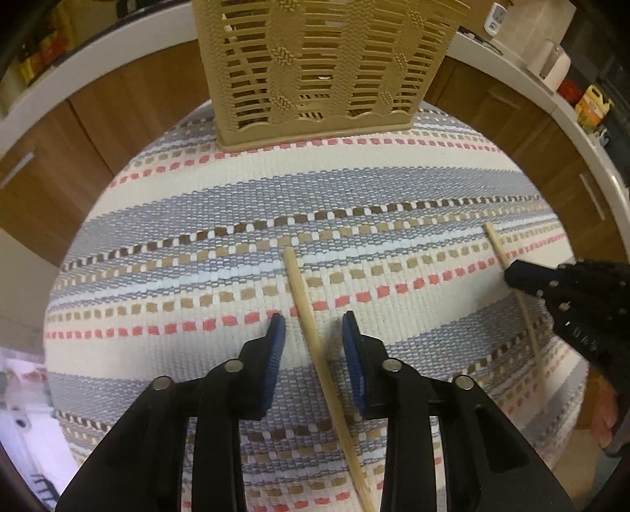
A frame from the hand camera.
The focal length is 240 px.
depth of the striped mat at column 244, row 189 ... 15.9 centimetres.
measured distance the striped mat at column 244, row 189 to the wooden chopstick at column 311, row 327 ... 10.2 centimetres.
the wooden chopstick at column 311, row 327 distance from viewpoint ... 13.1 centimetres.
measured depth of pixel column 291, row 139 ... 17.4 centimetres.
depth of pixel column 417, row 302 ... 14.2 centimetres.
pixel column 356, row 123/pixel column 447, row 396 closer to camera ... Pixel column 447, row 396.
pixel column 259, row 134 range from camera ... 16.3 centimetres.
pixel column 256, row 135 range from camera ... 16.4 centimetres.
